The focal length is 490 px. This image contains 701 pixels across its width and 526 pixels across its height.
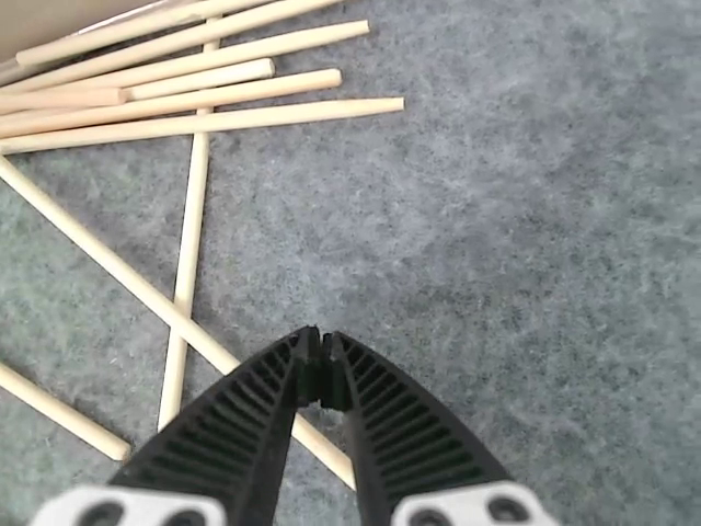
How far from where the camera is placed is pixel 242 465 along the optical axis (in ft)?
0.278

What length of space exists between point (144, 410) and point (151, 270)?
0.045 meters

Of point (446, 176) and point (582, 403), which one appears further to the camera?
point (446, 176)

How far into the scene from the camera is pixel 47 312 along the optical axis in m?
0.167

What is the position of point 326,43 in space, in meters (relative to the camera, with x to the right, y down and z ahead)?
(-0.012, -0.078, 0.175)

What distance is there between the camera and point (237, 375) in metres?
0.108

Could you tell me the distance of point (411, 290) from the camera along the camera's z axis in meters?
0.151

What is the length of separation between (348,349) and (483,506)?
0.056 metres

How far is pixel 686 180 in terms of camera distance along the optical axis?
146mm

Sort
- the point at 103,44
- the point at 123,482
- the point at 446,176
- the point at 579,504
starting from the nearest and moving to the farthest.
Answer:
1. the point at 123,482
2. the point at 579,504
3. the point at 446,176
4. the point at 103,44

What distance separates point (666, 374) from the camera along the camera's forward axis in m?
0.136

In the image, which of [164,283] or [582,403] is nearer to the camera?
[582,403]

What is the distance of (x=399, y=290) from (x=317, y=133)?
0.061 meters

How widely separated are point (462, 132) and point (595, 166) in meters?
0.041

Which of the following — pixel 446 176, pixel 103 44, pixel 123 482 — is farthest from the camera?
pixel 103 44

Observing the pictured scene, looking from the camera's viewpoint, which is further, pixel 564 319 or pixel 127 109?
pixel 127 109

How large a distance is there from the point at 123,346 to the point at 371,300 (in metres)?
0.082

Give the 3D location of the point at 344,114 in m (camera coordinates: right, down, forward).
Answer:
(-0.006, -0.050, 0.166)

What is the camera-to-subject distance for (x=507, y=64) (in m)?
0.162

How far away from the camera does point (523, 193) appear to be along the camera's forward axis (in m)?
0.152

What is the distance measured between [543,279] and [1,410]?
0.179m

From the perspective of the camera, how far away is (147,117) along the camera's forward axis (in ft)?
0.575

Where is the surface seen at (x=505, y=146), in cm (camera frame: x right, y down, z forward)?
(4.6, -3.7, 15.7)
